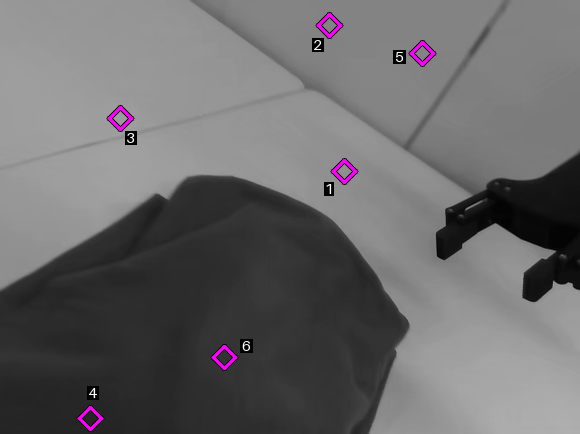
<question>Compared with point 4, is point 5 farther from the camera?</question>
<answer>yes</answer>
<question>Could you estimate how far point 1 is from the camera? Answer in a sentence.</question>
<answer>The range from the camera to point 1 is 27.0 inches.</answer>
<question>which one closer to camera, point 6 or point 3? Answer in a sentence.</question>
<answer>Of point 6 and point 3, nearest the camera position is point 6.</answer>
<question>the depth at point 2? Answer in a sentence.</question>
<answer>Looking through the camera, point 2 is about 33.2 inches away.</answer>
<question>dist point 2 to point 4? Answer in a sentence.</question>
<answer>The distance of point 2 from point 4 is about 27.5 inches.</answer>
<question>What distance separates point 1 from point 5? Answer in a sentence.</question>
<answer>The real-world distance between point 1 and point 5 is approximately 9.4 inches.</answer>
